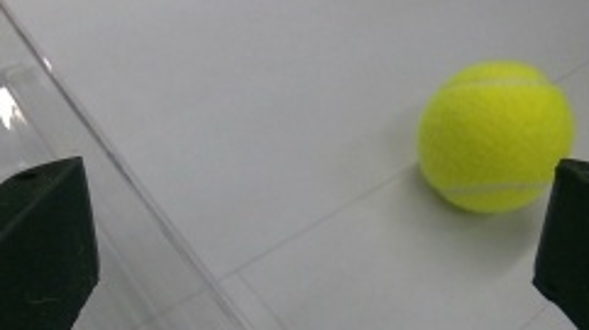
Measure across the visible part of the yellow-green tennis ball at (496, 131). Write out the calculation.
True span ≈ 6.6 cm
Opposite edges: (451, 205), (534, 69)
Span in the image = sqrt((534 - 451)^2 + (205 - 69)^2) = 159 px
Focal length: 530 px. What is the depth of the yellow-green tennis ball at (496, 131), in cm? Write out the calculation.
Depth = focal length * true span / span in the image = 530 * 6.6 / 159 = 22.0 cm
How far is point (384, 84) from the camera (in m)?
0.31
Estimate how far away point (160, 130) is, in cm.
27.5
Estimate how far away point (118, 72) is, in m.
0.30
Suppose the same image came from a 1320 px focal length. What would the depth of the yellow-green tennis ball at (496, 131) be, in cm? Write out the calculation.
Depth = focal length * true span / span in the image = 1320 * 6.6 / 159 = 54.8 cm
